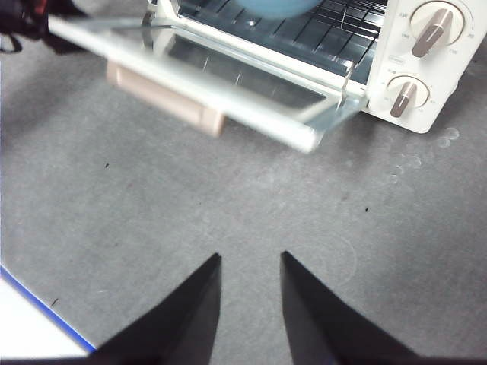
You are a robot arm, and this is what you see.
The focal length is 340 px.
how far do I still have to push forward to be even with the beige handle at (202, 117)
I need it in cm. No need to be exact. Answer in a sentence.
The remaining forward travel before the fingers are even with the beige handle at (202, 117) is 17 cm.

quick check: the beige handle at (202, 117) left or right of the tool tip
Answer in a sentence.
In the photo, the beige handle at (202, 117) is found to the left of the gripper.

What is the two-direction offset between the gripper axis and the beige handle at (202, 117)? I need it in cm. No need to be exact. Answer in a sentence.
Aligning the claw with the beige handle at (202, 117) in the gripper frame takes 4 cm left and 2 cm up.

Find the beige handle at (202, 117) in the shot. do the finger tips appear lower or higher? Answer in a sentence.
In the shot, the finger tips appear lower than the beige handle at (202, 117).

